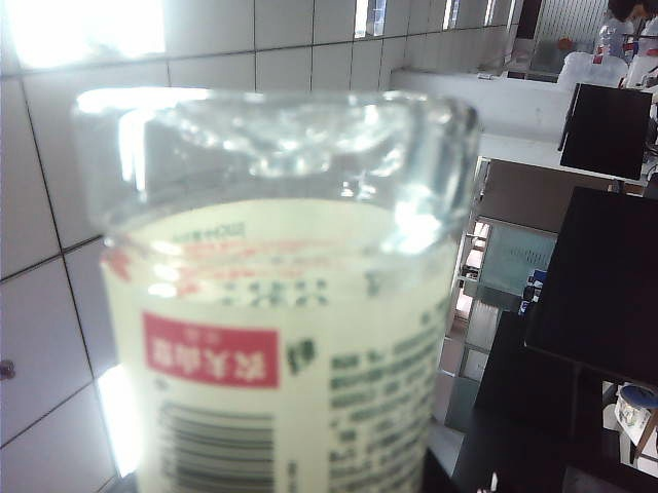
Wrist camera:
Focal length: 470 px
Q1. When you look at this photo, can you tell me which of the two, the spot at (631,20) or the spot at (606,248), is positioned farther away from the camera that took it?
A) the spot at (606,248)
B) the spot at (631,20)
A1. B

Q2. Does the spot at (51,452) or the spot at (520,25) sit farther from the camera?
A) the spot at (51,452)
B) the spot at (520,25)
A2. B

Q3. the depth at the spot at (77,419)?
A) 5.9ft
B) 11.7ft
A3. A

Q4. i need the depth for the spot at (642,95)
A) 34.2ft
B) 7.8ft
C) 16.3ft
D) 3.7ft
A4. B

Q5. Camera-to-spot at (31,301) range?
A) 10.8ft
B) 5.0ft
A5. B

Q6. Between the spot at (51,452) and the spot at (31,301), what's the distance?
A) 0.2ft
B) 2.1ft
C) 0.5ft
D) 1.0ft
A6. B

